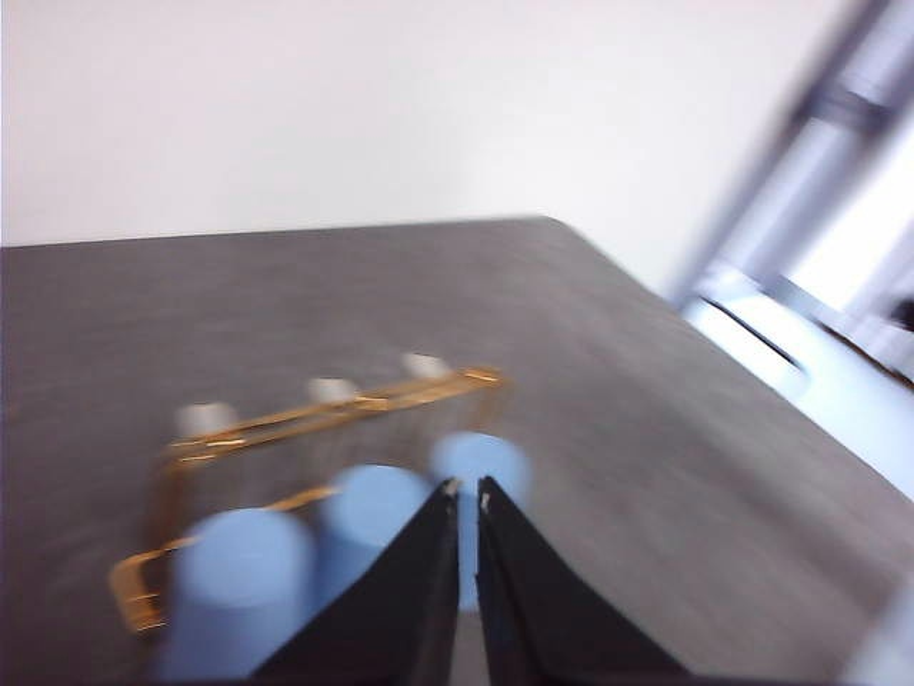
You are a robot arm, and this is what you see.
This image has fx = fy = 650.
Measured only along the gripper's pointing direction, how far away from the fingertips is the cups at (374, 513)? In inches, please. 8.3
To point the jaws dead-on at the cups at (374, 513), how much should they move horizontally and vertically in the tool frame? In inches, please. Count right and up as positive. -2.2, -6.0
